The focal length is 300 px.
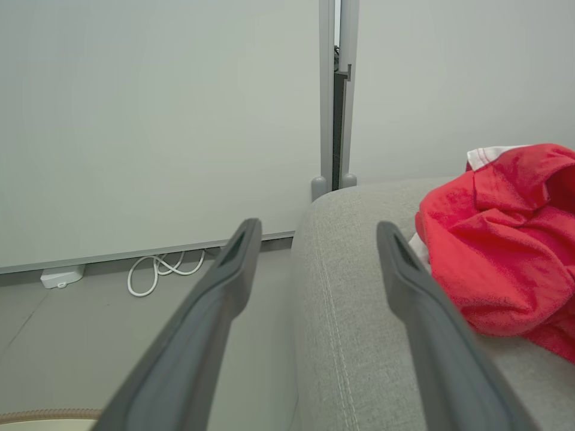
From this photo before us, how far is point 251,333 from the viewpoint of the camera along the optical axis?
2.166 ft

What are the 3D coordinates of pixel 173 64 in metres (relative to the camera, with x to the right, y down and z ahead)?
(-0.218, -0.289, 0.577)

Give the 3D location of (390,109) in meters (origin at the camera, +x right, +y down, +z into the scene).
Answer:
(0.239, -0.248, 0.656)

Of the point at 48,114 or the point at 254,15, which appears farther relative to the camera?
the point at 48,114

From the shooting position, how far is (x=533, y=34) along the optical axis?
57.1 centimetres

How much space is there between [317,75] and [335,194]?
0.296 meters

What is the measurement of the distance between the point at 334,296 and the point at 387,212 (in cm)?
14.5

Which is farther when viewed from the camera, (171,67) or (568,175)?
(171,67)

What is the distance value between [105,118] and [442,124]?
0.753 m

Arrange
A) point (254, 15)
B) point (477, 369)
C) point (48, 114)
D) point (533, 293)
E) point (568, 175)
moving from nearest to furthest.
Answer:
point (477, 369), point (533, 293), point (568, 175), point (254, 15), point (48, 114)

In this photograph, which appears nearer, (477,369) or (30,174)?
(477,369)

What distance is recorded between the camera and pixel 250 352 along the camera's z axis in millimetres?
621

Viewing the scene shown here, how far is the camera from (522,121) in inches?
27.12

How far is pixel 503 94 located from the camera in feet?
2.120

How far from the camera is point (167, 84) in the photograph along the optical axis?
1.952 feet

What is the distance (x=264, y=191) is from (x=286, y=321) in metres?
0.317

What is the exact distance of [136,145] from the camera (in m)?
0.656

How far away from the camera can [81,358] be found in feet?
2.119

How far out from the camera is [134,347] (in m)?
0.659

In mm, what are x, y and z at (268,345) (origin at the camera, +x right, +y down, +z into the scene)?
(-40, 277, 630)

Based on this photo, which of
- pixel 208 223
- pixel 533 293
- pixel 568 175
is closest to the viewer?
pixel 533 293

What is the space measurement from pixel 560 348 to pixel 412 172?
2.044 feet

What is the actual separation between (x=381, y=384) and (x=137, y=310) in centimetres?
69.1
